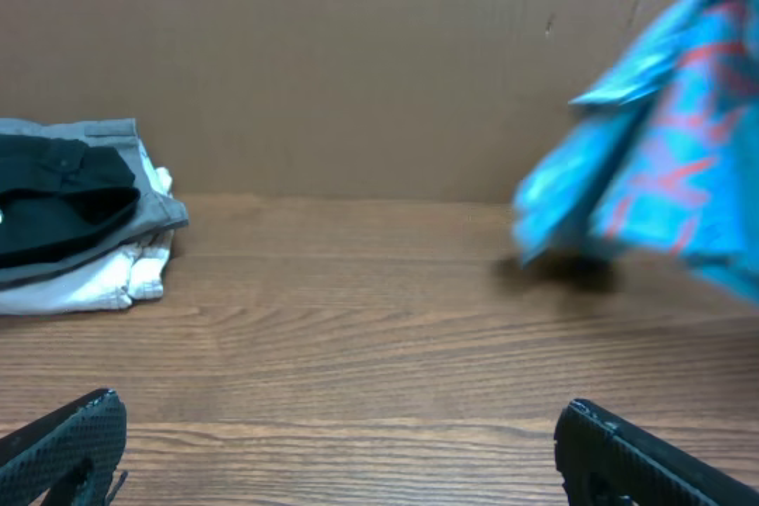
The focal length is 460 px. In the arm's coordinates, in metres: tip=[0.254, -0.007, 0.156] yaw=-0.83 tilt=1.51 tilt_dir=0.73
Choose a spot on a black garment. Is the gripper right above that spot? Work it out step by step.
Black garment: pixel (56, 182)
Where the gripper would land: below the image
Gap right in the image ≈ -0.232 m
Gap up in the image ≈ 0.287 m
Image right, in the arm's axes = (cos(yaw), sin(yaw)) = (cos(-0.83), sin(-0.83)) = (0.675, -0.738)
Image up, in the arm's axes = (-sin(yaw), cos(yaw)) = (0.738, 0.675)
Move = gap right * image right + gap up * image up = -0.232 * (0.675, -0.738) + 0.287 * (0.738, 0.675) = (0.055, 0.365) m
Goal = tip + move = (0.254, -0.007) + (0.055, 0.365) = (0.309, 0.358) m
Length of the move = sqrt(0.055^2 + 0.365^2) = 0.369 m
Lined up (within 0.02 m)? 0.369 >= 0.02, so no
